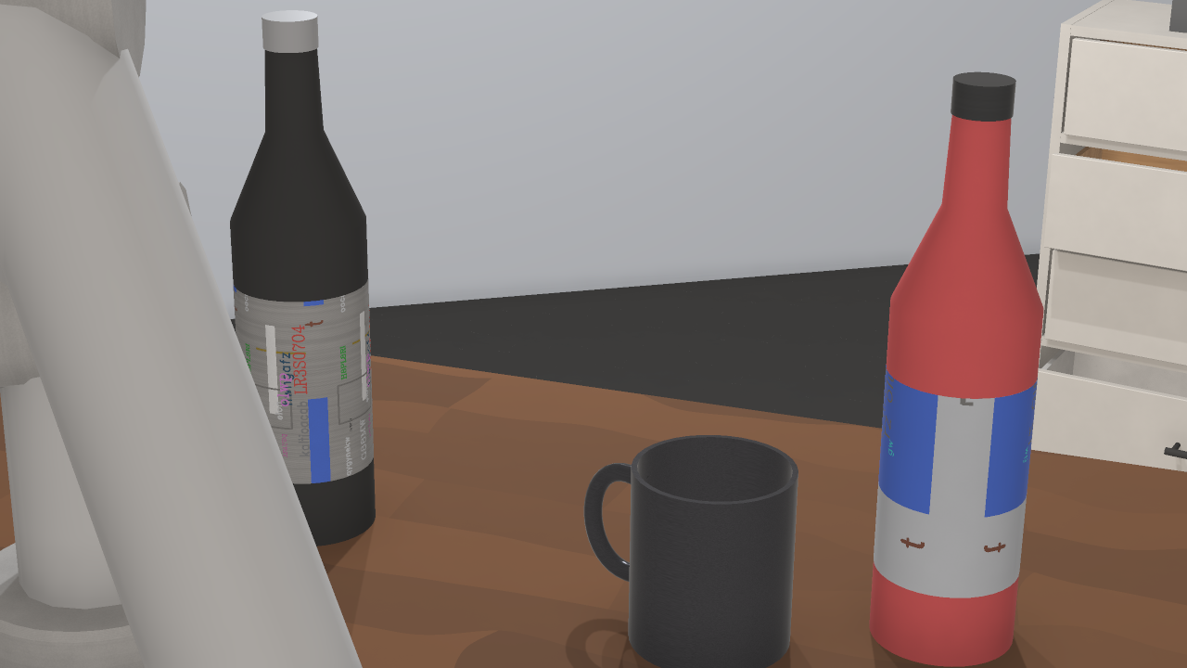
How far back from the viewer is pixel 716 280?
4.293 metres

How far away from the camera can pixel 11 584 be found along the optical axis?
3.461 feet

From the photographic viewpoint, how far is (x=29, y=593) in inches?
40.97

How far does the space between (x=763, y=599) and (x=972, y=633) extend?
11.1 centimetres

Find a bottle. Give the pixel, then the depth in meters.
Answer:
[307, 291], 1.121 meters

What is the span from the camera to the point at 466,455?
1.298 meters

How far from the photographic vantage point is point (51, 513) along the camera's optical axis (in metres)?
1.014

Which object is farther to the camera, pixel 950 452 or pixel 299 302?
pixel 299 302

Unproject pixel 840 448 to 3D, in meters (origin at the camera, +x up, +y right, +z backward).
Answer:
(-0.074, 0.159, -1.314)

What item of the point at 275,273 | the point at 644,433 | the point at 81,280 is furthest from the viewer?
the point at 644,433

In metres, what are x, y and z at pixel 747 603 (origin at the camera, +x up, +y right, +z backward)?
(-0.136, 0.078, -1.031)

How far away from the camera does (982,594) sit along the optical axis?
1.042m

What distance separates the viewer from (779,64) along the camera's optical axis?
416.7cm

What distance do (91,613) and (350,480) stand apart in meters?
0.194

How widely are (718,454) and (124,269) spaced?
1.309 ft

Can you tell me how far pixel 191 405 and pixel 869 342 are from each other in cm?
325.2

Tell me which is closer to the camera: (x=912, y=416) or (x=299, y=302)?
(x=912, y=416)

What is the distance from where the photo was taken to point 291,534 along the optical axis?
0.788 metres
